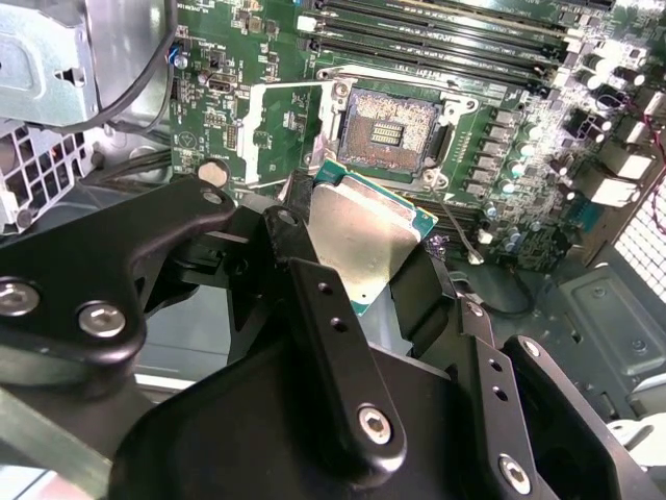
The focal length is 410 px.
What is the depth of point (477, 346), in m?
0.097
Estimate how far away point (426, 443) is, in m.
0.073
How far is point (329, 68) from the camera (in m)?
0.248
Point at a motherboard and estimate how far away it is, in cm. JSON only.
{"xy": [510, 114], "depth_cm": 25.7}
